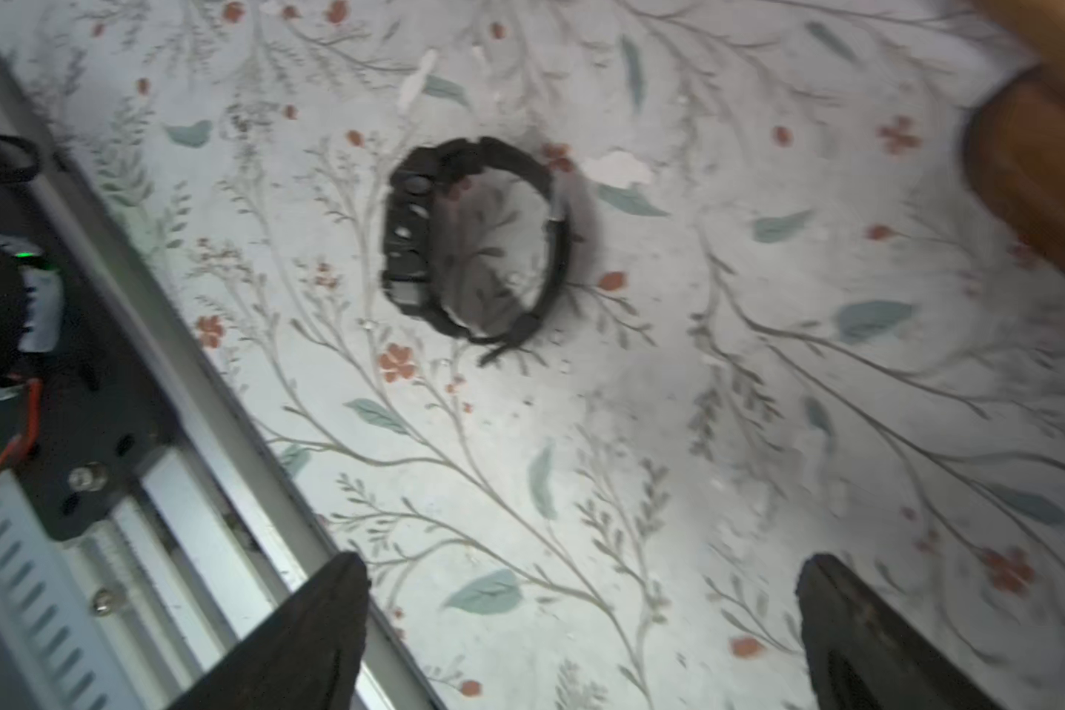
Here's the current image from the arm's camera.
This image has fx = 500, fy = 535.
For a two-finger grasp, how wide is the chunky black watch in centimeters? -> About 6.7 centimetres.
Distance of the chunky black watch from the lens in centimeters? -> About 17.2 centimetres.
